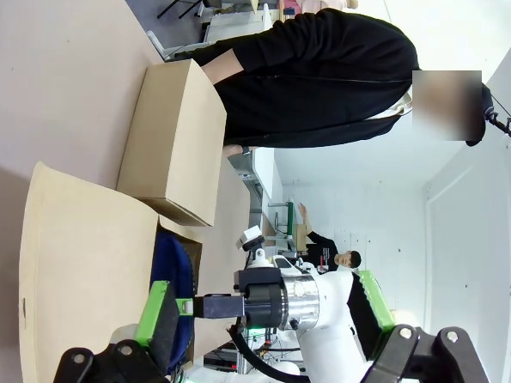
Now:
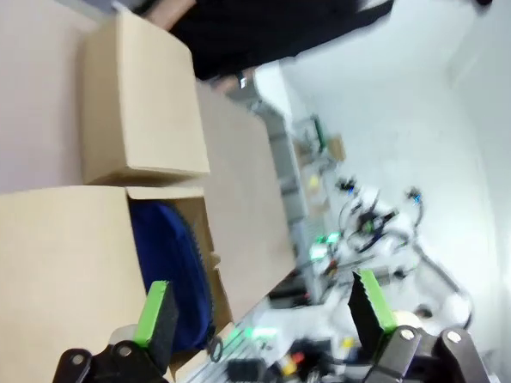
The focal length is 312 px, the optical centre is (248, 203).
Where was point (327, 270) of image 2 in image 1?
[260, 349]
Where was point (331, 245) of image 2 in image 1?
[270, 326]
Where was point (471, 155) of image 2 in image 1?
[424, 275]
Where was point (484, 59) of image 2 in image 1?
[461, 189]
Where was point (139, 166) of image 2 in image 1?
[171, 200]
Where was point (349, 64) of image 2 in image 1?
[333, 164]
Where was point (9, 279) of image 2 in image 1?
[59, 253]
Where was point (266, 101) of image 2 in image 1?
[255, 176]
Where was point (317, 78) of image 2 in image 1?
[300, 168]
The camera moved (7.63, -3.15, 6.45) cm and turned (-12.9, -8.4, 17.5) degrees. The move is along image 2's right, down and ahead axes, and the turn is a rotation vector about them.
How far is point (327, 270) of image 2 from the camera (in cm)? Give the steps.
Same point in image 1: (260, 349)
Lens distortion: too large to triangulate
Depth: about 215.5 cm
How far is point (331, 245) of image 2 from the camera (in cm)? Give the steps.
Same point in image 1: (270, 326)
Lens distortion: too large to triangulate
Depth: about 221.4 cm
